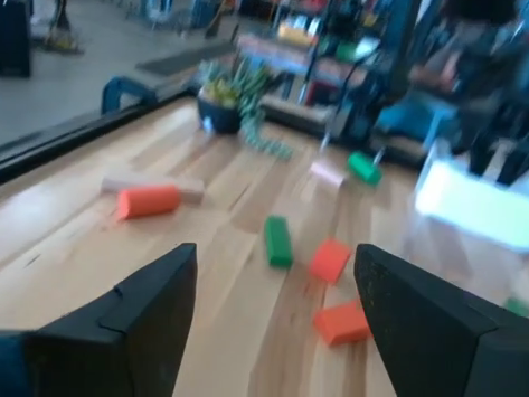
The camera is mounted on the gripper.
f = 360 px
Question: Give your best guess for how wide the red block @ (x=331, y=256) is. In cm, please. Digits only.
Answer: 3.2

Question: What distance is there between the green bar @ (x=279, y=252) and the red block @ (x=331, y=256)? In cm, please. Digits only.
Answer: 5.5

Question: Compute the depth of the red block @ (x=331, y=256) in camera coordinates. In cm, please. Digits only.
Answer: 37.5

